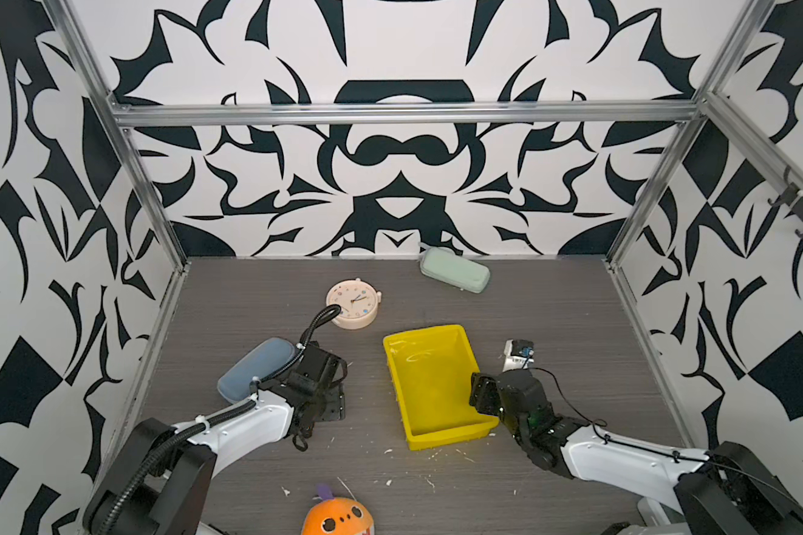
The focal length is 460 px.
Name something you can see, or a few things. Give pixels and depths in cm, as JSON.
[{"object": "green glasses case", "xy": [470, 276], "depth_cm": 116.8}]
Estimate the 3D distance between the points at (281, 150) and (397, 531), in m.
0.824
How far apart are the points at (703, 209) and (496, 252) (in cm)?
47.3
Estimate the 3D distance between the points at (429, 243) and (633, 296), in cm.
55.5
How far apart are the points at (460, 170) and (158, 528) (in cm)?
93.5
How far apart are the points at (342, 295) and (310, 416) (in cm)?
45.8
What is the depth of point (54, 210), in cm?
81.0
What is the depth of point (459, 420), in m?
0.939
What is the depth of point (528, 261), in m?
1.249
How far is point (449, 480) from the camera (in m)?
0.872
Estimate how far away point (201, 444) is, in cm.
48.2
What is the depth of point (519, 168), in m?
1.083
